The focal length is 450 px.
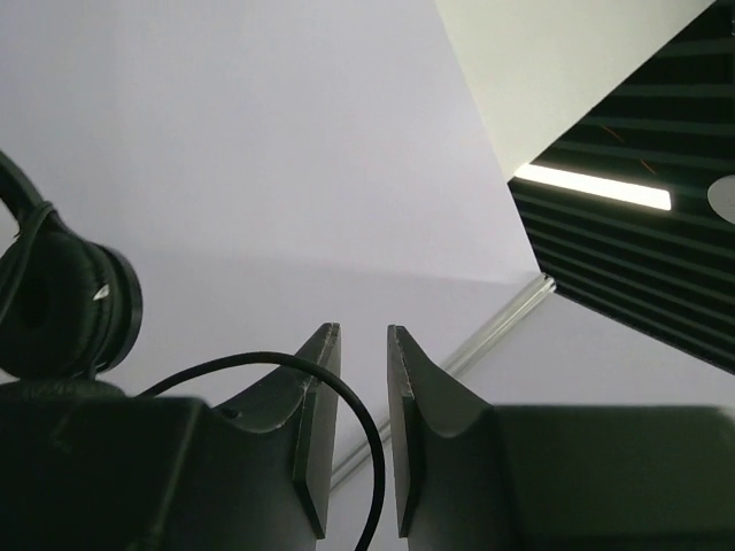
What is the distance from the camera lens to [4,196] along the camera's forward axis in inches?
8.58

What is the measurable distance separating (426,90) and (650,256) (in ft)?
5.786

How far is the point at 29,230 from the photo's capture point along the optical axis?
20.4 cm

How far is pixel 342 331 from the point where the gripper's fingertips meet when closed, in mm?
622

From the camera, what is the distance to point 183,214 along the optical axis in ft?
1.917

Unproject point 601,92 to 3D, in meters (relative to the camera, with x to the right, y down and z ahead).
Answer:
(0.485, -0.382, 0.931)

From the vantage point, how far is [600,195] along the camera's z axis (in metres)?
1.915

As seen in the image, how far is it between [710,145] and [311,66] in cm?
156.3

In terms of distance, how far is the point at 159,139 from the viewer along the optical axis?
1.779ft

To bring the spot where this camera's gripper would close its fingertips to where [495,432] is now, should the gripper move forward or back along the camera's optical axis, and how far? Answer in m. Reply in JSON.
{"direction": "back", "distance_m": 0.116}

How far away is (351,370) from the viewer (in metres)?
0.803

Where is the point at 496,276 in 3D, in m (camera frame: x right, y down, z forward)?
(0.249, 0.002, 0.880)

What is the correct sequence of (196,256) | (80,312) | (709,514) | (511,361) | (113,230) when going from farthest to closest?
(511,361) > (196,256) > (113,230) > (80,312) > (709,514)

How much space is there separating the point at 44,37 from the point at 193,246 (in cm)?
27.1

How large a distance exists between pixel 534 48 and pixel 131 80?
2.221ft

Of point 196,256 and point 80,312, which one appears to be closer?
point 80,312

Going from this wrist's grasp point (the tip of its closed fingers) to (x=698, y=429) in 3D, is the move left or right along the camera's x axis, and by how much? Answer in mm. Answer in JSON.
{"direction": "right", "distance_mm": 28}

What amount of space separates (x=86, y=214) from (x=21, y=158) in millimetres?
83

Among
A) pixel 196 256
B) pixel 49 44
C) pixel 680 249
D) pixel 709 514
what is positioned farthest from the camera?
pixel 680 249

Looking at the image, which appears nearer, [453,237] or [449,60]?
[449,60]

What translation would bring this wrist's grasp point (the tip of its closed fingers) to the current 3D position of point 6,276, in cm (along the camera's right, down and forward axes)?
(-15.4, -1.7, 4.3)

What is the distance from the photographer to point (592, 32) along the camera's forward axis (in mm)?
867

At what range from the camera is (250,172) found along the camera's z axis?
23.89 inches

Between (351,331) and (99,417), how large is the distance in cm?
74.5

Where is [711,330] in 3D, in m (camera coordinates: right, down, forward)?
(1.644, 0.265, 2.137)

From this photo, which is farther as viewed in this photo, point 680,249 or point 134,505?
point 680,249

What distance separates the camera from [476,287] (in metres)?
0.868
